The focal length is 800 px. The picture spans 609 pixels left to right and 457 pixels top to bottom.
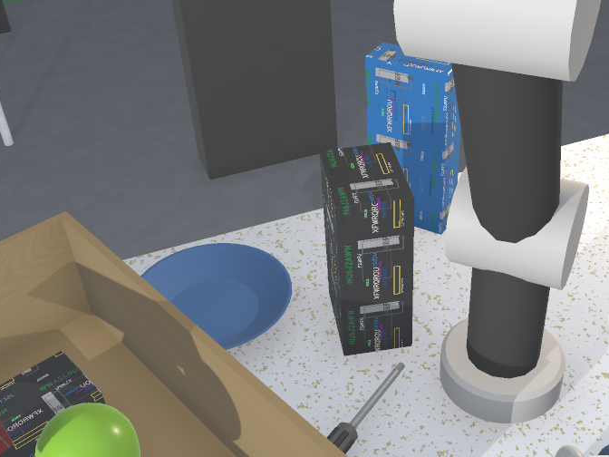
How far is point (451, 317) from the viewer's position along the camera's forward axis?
77.1cm

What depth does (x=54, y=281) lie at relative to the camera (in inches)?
30.15

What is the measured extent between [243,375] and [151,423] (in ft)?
0.533

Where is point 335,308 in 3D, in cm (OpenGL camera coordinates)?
(3.0, -7.7, -75.9)

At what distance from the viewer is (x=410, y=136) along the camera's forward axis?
825 millimetres

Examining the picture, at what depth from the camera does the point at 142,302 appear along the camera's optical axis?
66.5 centimetres

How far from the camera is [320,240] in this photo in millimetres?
883

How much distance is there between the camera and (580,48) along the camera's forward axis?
0.394 metres

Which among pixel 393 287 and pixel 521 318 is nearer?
pixel 521 318

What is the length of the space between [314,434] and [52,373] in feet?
0.799

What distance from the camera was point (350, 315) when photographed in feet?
2.328

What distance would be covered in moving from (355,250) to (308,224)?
0.247 metres

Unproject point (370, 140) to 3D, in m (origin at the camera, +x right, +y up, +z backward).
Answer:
(0.071, 0.096, -0.859)

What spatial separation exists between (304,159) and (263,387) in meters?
1.786

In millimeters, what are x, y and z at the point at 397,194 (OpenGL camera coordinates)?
(76, 28, -647)

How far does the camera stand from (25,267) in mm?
738

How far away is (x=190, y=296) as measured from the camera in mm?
816

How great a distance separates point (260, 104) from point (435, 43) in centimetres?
180.3

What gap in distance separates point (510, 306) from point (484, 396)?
0.087 meters
